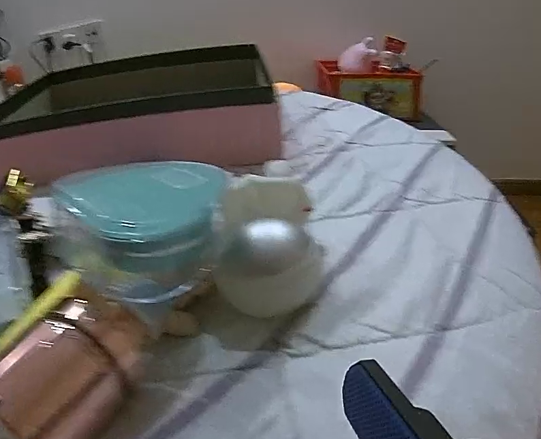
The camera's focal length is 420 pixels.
**Question:** Say the depth of the spot at pixel (66,60). (Unit: mm)
**Answer:** 1287 millimeters

**Question:** How far into the scene is the spot at pixel (334,260), counting from the camera in mm?
**Answer:** 207 millimeters

**Question:** What depth would a depth sensor at the camera report for the spot at pixel (45,223) in mm?
**Answer:** 213 millimeters

**Question:** what's the real distance the spot at pixel (131,282) to the spot at pixel (178,281)
(Unit: mm)
**Answer:** 18 millimeters

**Question:** Work out how far the spot at pixel (42,135) is from the camera's viewpoint. (Unit: mm)
**Answer:** 286 millimeters

**Question:** Looking at this photo, what's the depth of the spot at pixel (131,282) in mm?
**Answer:** 132 millimeters

**Question:** Quick one: the spot at pixel (178,281) or the spot at pixel (514,171), which is farther out from the camera?
**Answer:** The spot at pixel (514,171)

